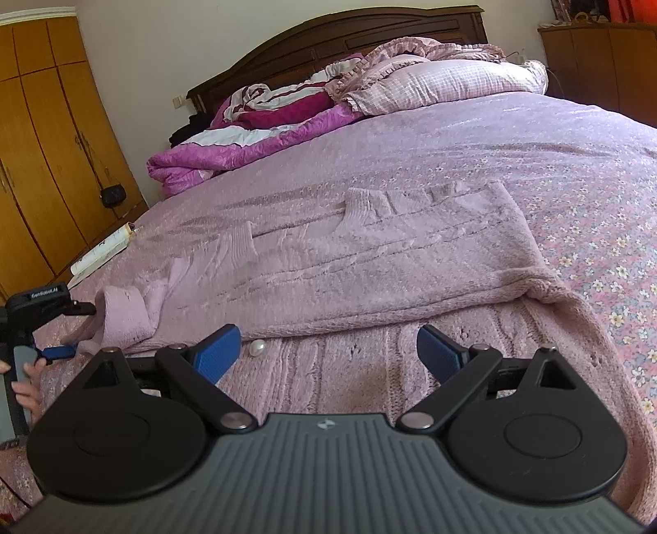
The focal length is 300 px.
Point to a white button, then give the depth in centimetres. column 258, row 349, 20.9 centimeters
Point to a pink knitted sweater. column 369, row 255
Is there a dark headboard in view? yep
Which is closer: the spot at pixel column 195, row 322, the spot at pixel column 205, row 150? the spot at pixel column 195, row 322
